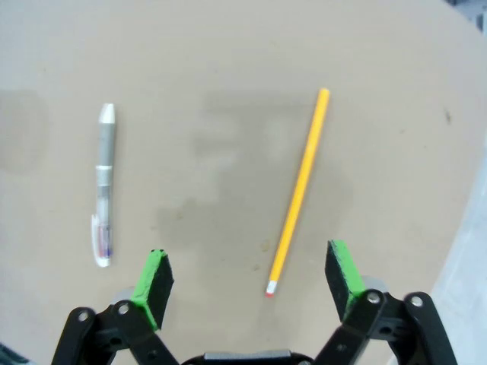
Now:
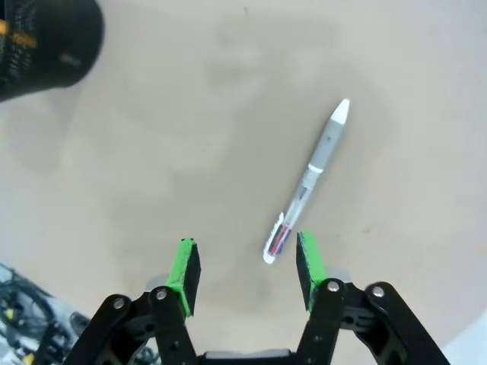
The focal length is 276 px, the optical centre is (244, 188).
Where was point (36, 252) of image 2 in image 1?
out of view
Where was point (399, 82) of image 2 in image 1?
[154, 71]
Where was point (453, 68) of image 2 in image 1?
[210, 33]
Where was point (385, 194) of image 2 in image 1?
[181, 174]
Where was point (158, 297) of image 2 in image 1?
on the gripper
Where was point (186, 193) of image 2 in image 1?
[36, 216]
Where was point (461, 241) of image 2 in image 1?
[322, 204]
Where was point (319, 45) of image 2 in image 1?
[87, 73]
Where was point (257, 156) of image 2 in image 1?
[67, 172]
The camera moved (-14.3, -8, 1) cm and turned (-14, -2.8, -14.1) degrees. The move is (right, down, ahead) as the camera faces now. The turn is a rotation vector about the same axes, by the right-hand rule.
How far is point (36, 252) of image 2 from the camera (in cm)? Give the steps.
Match in image 1: out of view, so can't triangulate
Estimated depth ≈ 25.9 cm
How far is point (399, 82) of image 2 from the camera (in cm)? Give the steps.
Match in image 1: (154, 71)
Lens distortion: too large to triangulate
Estimated depth ≈ 16.5 cm
